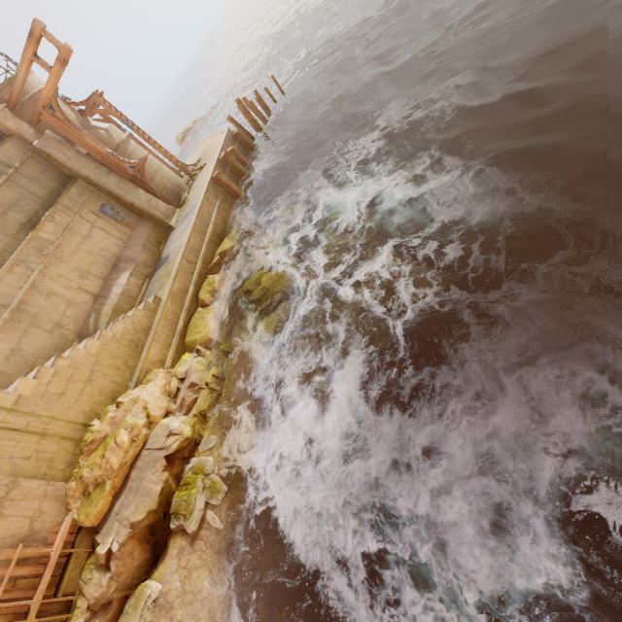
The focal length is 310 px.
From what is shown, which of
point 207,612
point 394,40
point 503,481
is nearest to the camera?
point 503,481

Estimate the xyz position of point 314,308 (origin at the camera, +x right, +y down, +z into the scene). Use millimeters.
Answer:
(87, -62, 7961)

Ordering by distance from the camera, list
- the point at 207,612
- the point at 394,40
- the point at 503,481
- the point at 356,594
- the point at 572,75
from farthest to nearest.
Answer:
the point at 394,40, the point at 572,75, the point at 207,612, the point at 356,594, the point at 503,481

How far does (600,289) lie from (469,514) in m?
3.72

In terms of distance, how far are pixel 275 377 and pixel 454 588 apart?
15.9 feet

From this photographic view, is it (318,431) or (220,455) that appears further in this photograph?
(220,455)

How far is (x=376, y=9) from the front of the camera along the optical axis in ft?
56.9

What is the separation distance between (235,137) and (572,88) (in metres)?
14.7

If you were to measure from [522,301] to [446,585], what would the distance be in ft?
14.0

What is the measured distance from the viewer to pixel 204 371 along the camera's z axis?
357 inches

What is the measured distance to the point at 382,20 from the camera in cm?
1591

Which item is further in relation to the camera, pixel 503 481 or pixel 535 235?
pixel 535 235

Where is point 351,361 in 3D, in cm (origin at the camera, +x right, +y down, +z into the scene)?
(82, 102, 635)

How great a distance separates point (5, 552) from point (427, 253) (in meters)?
10.0

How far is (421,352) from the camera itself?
18.9 feet

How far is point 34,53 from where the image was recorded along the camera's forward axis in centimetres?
1018

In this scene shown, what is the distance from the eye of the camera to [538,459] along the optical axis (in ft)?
13.2

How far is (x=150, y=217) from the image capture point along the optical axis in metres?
13.8

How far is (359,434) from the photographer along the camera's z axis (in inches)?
223

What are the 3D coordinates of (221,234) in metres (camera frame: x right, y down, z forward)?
(-3.85, -3.27, 13.34)

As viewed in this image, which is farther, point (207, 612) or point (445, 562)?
point (207, 612)

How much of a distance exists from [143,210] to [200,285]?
5104 mm

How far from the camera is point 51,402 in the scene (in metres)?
7.14
